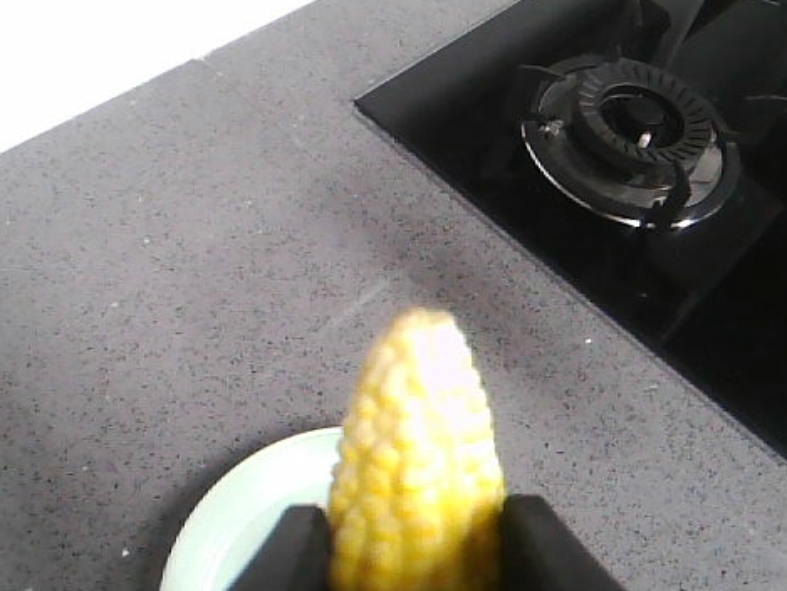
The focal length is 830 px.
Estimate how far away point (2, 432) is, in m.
0.467
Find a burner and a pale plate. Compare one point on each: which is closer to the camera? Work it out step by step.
Burner: at (616, 131), depth ≈ 63.0 cm
Pale plate: at (227, 526), depth ≈ 43.7 cm
Compare the depths: 43.7 < 63.0
Answer: pale plate
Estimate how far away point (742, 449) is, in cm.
54.0
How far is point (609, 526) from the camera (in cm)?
49.7
